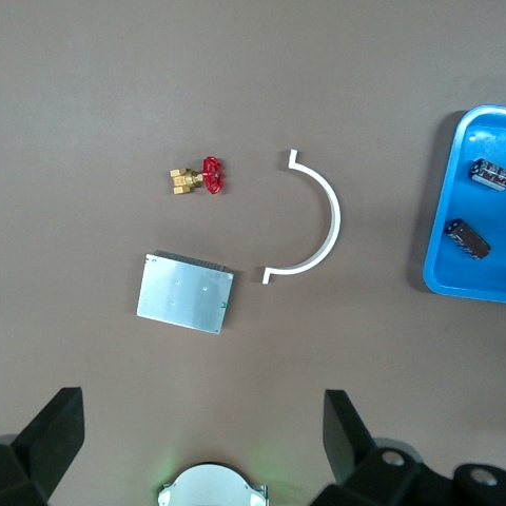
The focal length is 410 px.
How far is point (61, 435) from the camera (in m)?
0.132
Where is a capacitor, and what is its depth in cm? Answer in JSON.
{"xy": [459, 231], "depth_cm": 57.2}
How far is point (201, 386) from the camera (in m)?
0.679
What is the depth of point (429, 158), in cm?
57.8
